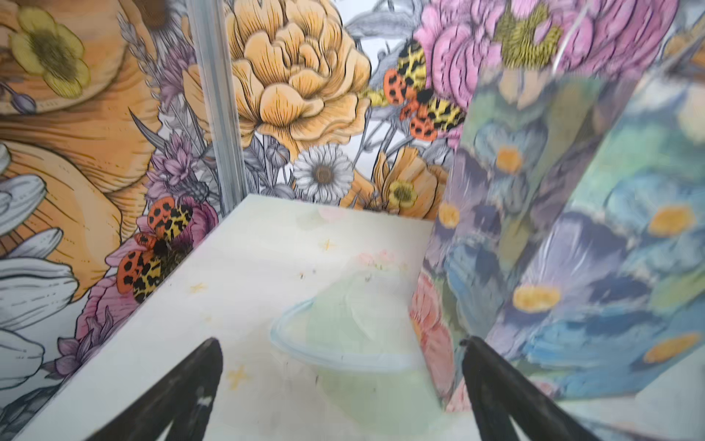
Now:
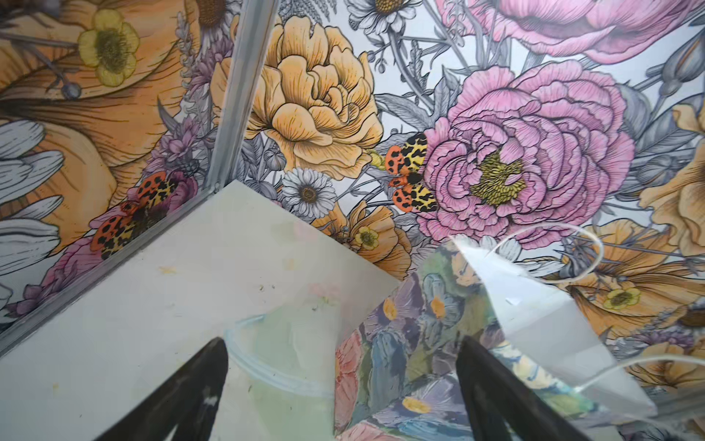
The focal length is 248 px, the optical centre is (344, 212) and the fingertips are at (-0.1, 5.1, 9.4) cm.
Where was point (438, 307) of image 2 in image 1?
[509, 159]
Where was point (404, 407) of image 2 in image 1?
[519, 311]
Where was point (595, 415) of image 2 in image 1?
out of view
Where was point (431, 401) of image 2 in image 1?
[557, 276]
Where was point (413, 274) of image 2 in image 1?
[459, 151]
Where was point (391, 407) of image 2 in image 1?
[500, 320]
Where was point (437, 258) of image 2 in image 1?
[480, 104]
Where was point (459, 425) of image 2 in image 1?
[620, 302]
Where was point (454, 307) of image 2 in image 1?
[531, 138]
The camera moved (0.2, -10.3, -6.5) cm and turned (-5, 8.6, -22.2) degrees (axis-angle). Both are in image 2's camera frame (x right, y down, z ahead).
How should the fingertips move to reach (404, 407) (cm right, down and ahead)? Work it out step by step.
Match in image 1: (519, 311)
Lens distortion: small, but non-square pixels can throw off triangulation
Depth ≈ 25.3 cm
Right of the camera ≈ 6.2 cm
Down from the camera ≈ 18.7 cm
Offset = (right, down, depth) - fingertips = (6.2, 18.7, 25.3) - (-0.1, 5.1, 9.4) = (6.3, 13.6, 15.9) cm
If I closed now, would that point be between the fingertips? no
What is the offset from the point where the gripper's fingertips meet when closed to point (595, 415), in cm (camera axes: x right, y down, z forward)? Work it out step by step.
Match in image 1: out of view, so can't triangulate
Depth ≈ 20.0 cm
Right of the camera ≈ 20.3 cm
Down from the camera ≈ 15.3 cm
Offset = (right, down, depth) - fingertips = (20.3, 15.3, 20.0) - (-0.1, 5.1, 9.4) = (20.4, 10.2, 10.6) cm
If I closed now, would that point be between the fingertips? no
